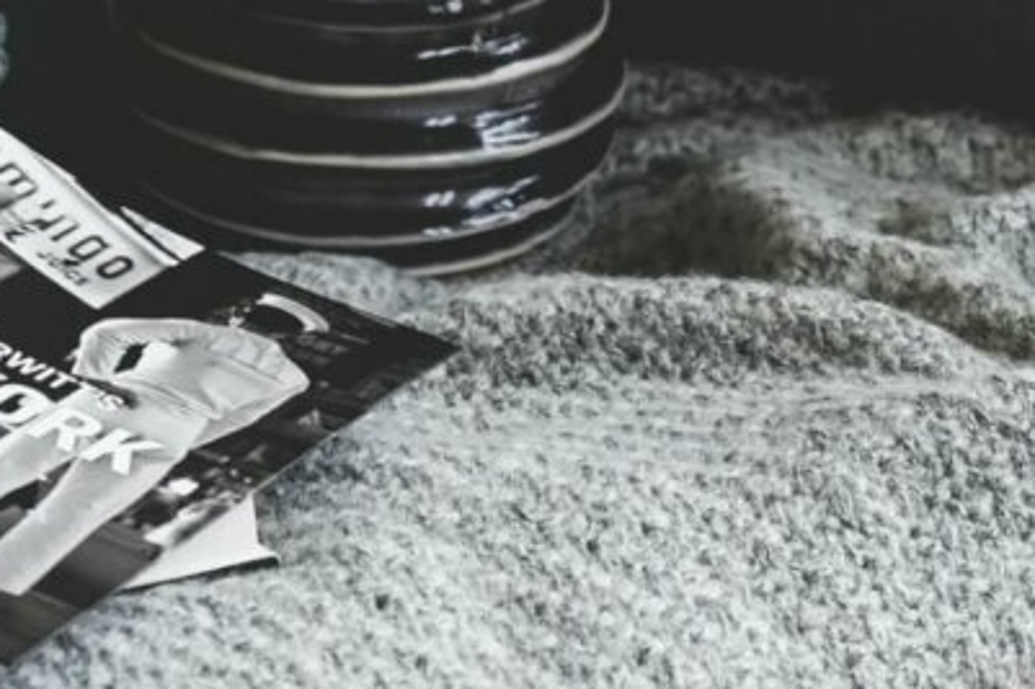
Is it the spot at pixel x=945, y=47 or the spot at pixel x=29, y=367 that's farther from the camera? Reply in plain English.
Comparing how far the spot at pixel x=945, y=47 and the spot at pixel x=29, y=367 are from the camera, the farther is the spot at pixel x=945, y=47.

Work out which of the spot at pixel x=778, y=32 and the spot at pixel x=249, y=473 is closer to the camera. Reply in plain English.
Between the spot at pixel x=778, y=32 and the spot at pixel x=249, y=473, the one closer to the camera is the spot at pixel x=249, y=473.

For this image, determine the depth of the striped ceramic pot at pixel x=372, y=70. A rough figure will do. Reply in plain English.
The camera's distance to the striped ceramic pot at pixel x=372, y=70 comes out to 113 cm.

